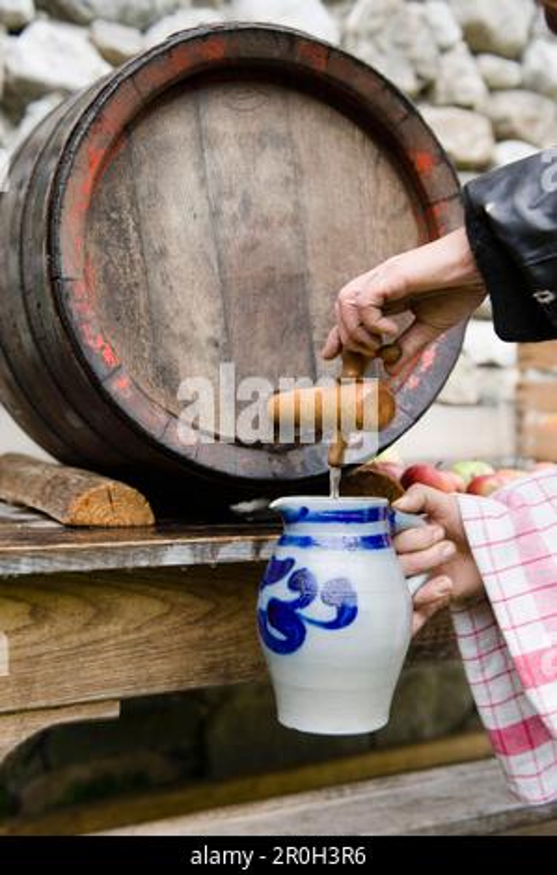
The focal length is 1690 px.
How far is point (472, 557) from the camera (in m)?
1.619
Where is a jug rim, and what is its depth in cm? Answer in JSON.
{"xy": [330, 501], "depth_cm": 142.6}
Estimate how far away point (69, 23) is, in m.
2.377
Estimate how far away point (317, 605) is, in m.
1.411
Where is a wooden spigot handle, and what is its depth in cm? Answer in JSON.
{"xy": [358, 373], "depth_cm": 154.1}
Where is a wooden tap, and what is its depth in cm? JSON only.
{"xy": [339, 403], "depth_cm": 148.6}
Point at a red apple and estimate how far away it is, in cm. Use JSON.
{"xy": [433, 479], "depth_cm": 199.7}
